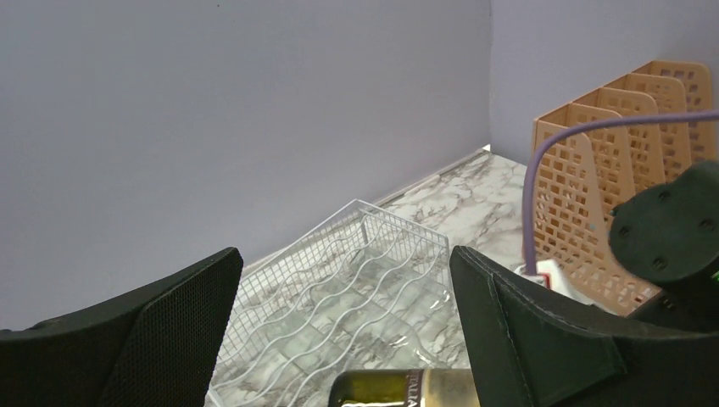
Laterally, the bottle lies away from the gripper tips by 57 mm to the right.
